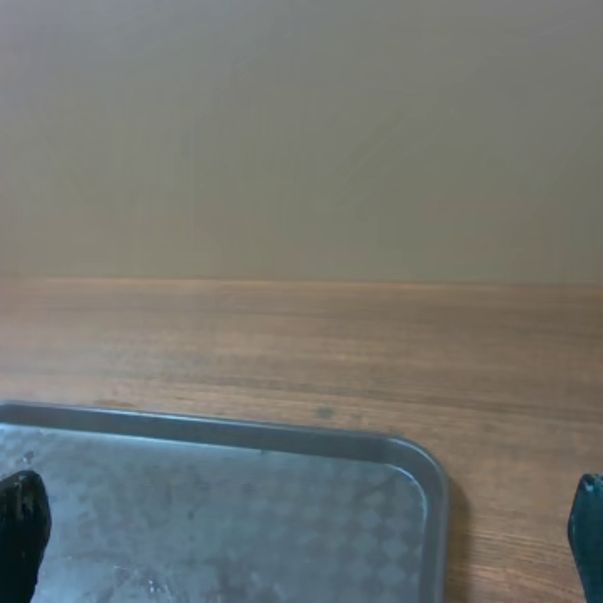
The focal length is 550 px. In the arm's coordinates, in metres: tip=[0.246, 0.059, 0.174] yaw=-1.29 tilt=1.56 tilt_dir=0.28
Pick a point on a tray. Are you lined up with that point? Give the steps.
Tray: pixel (211, 510)
Spot straight below the gripper: below the picture
Error right in the picture ~ -0.082 m
Error up in the picture ~ 0.184 m
Picture right, in the arm's axes = (cos(yaw), sin(yaw)) = (cos(-1.29), sin(-1.29)) = (0.277, -0.961)
Picture up, in the arm's axes = (-sin(yaw), cos(yaw)) = (0.961, 0.277)
Move = error right * picture right + error up * picture up = -0.082 * (0.277, -0.961) + 0.184 * (0.961, 0.277) = (0.154, 0.130) m
Target = tip + move = (0.246, 0.059) + (0.154, 0.130) = (0.400, 0.189) m
Distance to move = sqrt(0.154**2 + 0.130**2) = 0.202 m
Lined up (within 0.02 m)? 0.202 >= 0.02, so no
